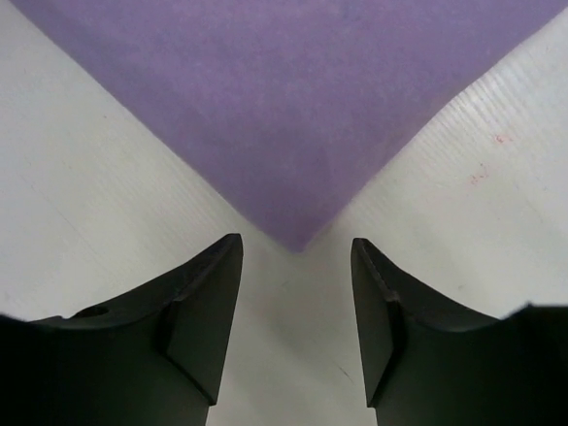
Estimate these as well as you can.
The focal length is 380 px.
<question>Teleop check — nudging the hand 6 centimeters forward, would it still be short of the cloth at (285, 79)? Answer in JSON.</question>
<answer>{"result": true}</answer>
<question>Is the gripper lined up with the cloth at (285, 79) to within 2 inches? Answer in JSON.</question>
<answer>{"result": true}</answer>
